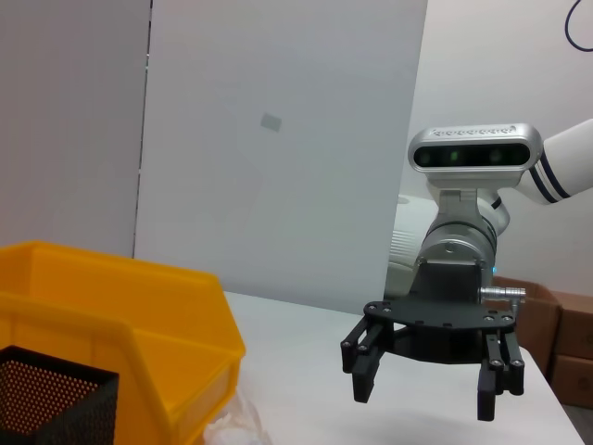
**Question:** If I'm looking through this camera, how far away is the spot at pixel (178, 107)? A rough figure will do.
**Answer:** 87 cm from the camera.

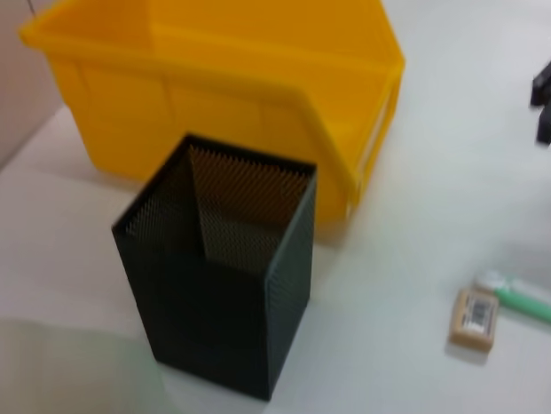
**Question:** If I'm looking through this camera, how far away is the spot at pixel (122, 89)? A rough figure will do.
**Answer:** 34 cm from the camera.

